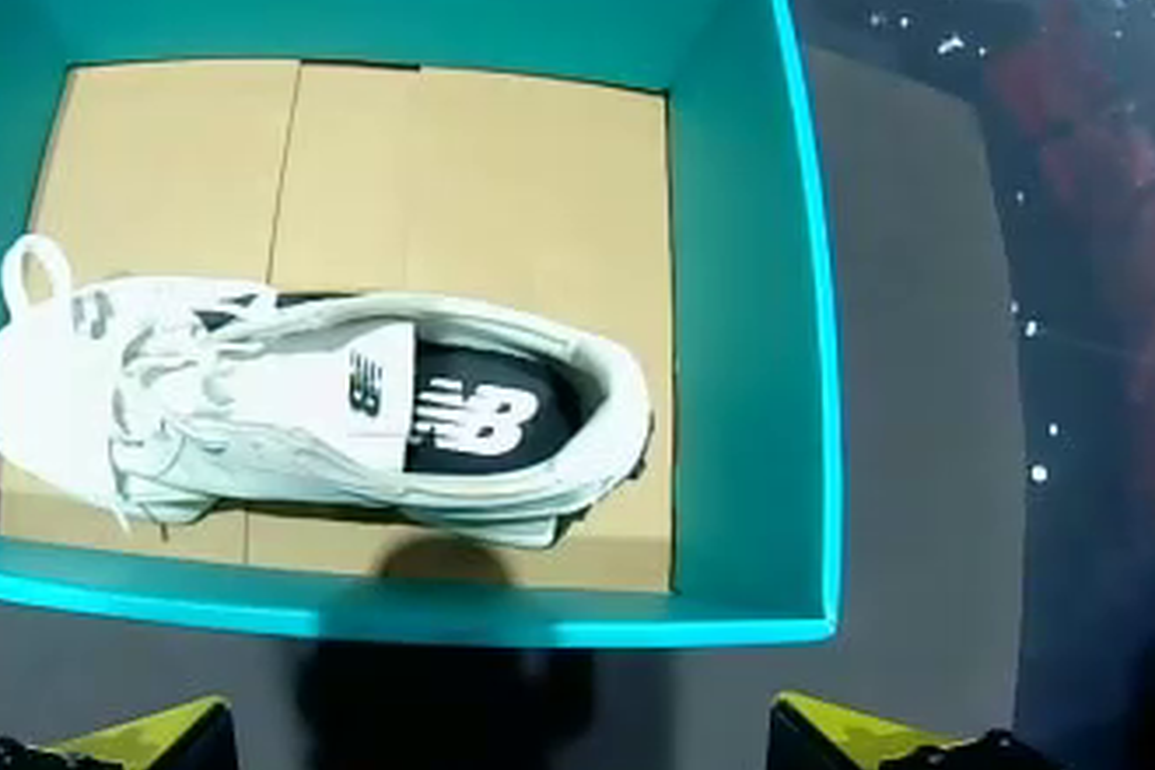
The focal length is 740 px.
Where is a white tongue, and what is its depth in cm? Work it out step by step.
Location: (341, 383)
Edges: (232, 397), (411, 397)
Size in pixels = 411 - 232 = 179 px
Physical size: about 6.4 cm
Distance from the camera = focal length * physical size / size in pixels = 740 * 6.4 / 179 = 26.5 cm
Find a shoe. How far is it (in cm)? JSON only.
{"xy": [162, 400], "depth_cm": 24.6}
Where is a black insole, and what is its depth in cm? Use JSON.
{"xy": [498, 411], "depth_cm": 30.6}
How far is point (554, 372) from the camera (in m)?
0.306
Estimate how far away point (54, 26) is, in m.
0.303
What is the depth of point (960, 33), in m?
0.476
